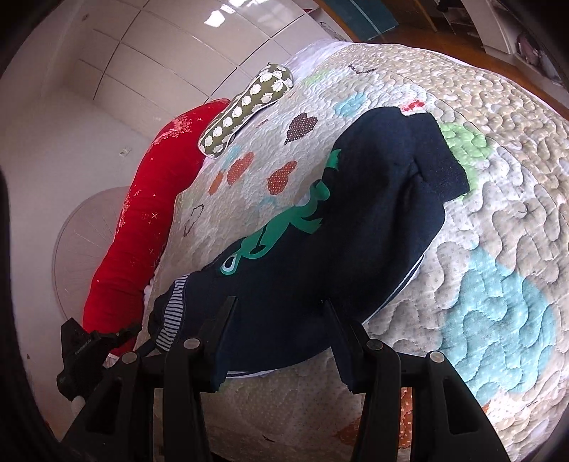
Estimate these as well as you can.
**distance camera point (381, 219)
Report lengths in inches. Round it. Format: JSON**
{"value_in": 4}

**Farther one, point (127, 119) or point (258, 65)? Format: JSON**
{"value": "point (127, 119)"}

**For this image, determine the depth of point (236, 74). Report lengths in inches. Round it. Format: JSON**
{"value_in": 58}

